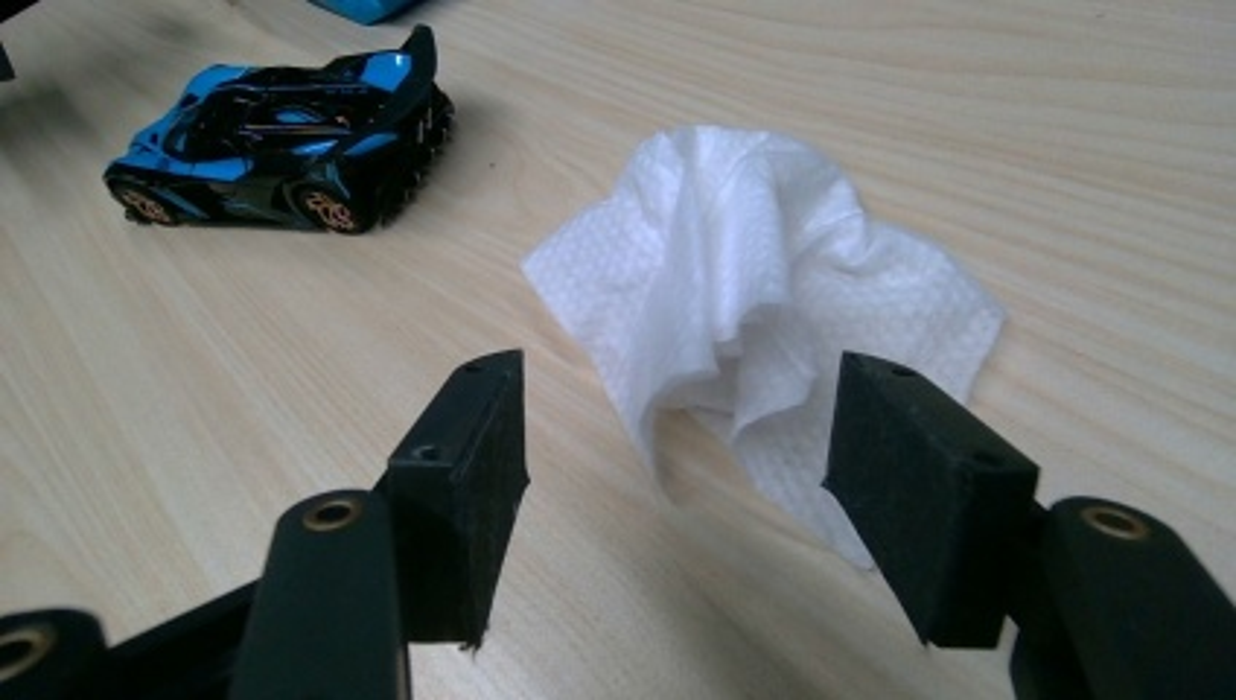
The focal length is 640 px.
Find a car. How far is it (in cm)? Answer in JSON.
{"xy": [284, 147], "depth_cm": 20.7}
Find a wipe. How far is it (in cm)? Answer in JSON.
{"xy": [727, 275], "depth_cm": 13.3}
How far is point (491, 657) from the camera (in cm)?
12.8
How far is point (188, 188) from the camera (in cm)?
22.1
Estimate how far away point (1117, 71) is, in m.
0.175
